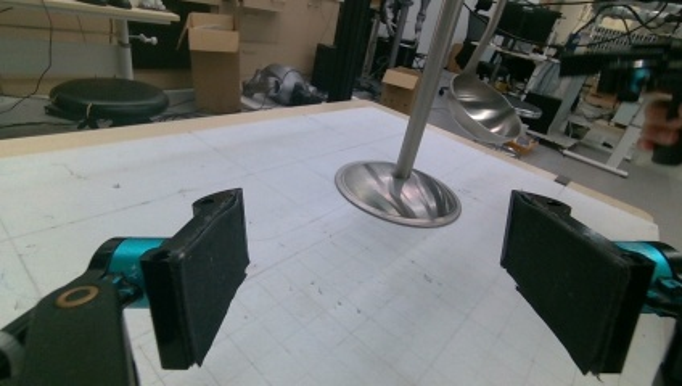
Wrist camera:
the pole @ (x=427, y=89) depth (from camera) - 0.35 meters
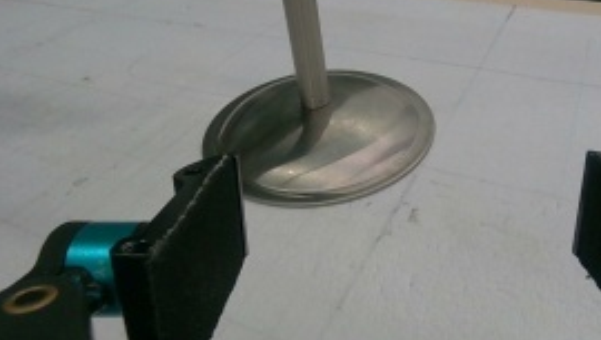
the metal stand @ (x=335, y=136) depth (from camera) - 0.29 meters
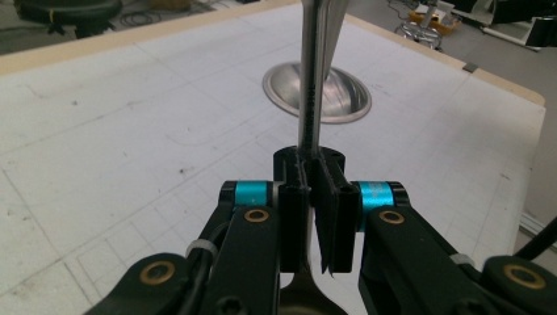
the stem @ (x=310, y=99) depth (from camera) - 0.09 meters
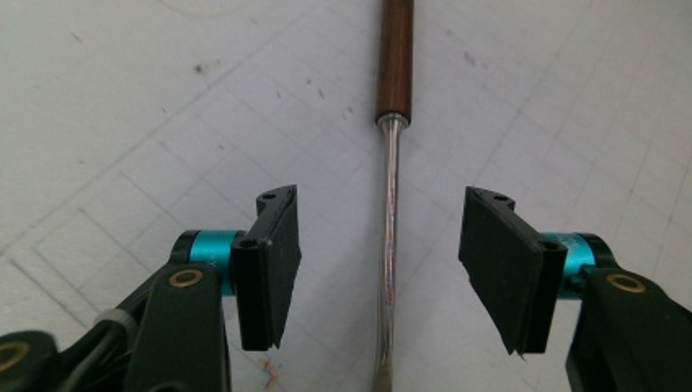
the point at (x=382, y=139) depth (from camera) - 0.17 meters
